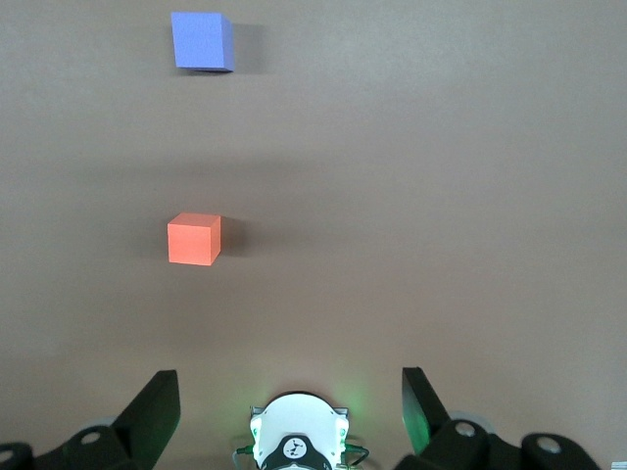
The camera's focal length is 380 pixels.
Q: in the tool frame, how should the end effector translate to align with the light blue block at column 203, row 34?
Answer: Left 122 mm and up 267 mm.
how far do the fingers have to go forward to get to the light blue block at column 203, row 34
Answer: 323 mm.
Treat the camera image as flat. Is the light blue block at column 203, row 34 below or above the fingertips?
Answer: Above.
